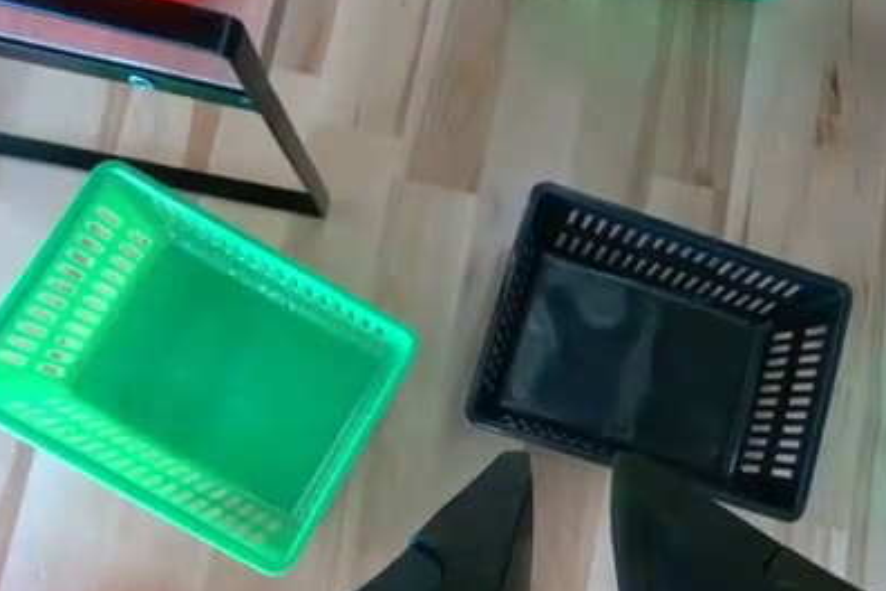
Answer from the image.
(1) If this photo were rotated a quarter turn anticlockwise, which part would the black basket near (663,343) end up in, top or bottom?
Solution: top
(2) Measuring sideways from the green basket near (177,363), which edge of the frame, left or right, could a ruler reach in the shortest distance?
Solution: left
